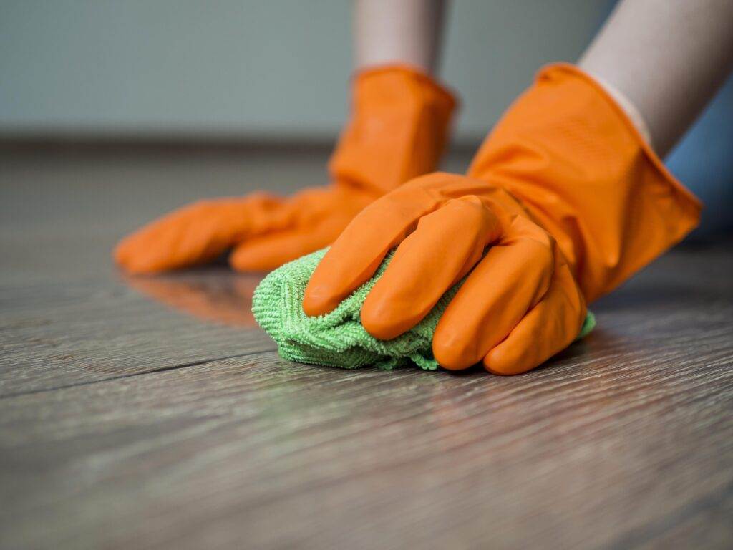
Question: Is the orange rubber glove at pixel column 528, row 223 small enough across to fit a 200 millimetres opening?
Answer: yep

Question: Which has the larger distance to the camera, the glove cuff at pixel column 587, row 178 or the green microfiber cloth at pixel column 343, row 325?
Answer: the glove cuff

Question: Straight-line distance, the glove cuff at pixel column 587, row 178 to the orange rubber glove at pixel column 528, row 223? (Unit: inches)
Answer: 2.9 inches

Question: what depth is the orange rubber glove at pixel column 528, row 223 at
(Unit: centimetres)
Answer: 56.2 centimetres

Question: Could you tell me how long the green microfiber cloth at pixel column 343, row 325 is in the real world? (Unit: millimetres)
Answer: 160 millimetres

